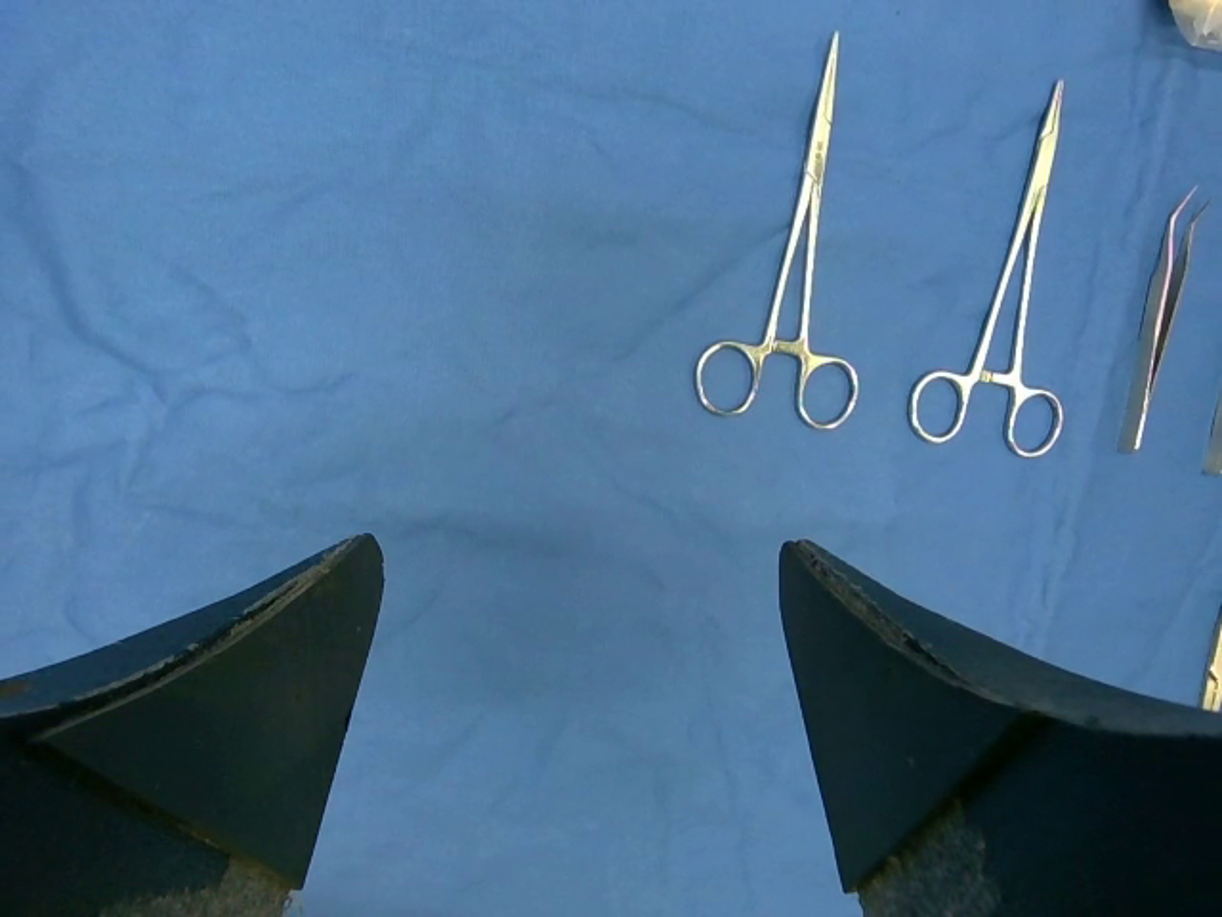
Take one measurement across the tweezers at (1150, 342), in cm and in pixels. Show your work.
Physical span ≈ 12.2 cm
Endpoints: (1120, 451), (1194, 188)
Span in the image = √((1194 - 1120)² + (451 - 188)²) = 273 px
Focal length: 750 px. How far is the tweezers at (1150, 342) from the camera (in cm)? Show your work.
Depth = focal length × physical span / span in the image = 750 × 12.2 / 273 = 33.5 cm
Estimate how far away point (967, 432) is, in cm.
33.2
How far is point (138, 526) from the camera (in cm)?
27.8
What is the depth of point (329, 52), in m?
0.269
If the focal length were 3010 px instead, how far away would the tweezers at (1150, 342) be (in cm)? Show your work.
Depth = focal length × physical span / span in the image = 3010 × 12.2 / 273 = 134.5 cm
